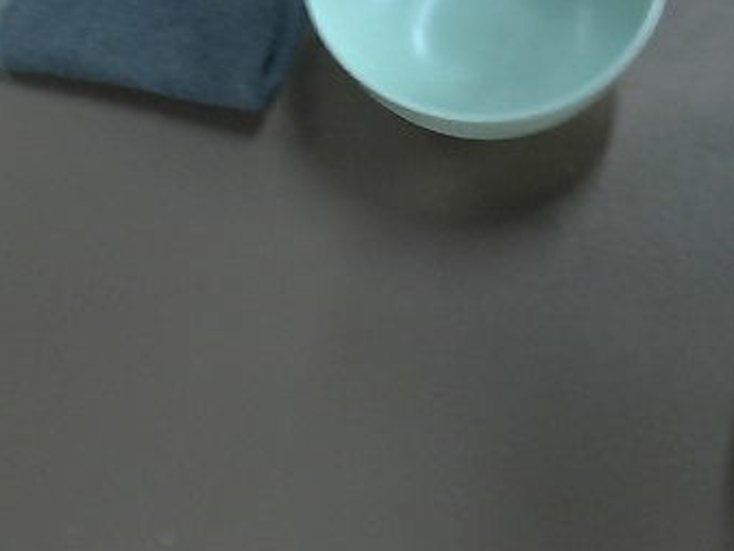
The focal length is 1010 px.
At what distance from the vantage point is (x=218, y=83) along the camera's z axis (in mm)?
421

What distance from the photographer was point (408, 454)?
373mm

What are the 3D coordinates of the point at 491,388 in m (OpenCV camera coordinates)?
(0.047, 0.043, 0.376)

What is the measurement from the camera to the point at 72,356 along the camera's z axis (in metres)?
0.402

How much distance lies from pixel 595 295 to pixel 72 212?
211 millimetres

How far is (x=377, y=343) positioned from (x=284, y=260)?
0.166 feet

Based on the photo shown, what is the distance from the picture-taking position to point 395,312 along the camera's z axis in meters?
0.390

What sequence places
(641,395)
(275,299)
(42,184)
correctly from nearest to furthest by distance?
(641,395), (275,299), (42,184)

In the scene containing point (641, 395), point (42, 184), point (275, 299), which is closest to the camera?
point (641, 395)

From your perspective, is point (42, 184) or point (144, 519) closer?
point (144, 519)

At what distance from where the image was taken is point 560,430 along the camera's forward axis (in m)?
0.368

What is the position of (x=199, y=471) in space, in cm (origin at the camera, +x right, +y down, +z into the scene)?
(-6.2, 7.3, 38.2)

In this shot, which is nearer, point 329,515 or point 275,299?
point 329,515

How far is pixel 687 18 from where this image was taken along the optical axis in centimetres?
40.9

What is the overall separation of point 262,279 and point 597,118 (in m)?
0.149

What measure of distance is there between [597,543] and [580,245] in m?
0.113

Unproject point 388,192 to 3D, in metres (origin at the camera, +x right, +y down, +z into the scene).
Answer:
(0.009, -0.033, 0.404)

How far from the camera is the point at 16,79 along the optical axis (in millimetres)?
441

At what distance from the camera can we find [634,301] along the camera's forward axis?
0.378 meters

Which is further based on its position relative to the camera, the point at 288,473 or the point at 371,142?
the point at 371,142

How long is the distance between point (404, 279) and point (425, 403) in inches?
1.96

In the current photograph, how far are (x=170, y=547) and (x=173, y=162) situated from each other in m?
0.152

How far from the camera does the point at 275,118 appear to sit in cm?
42.0
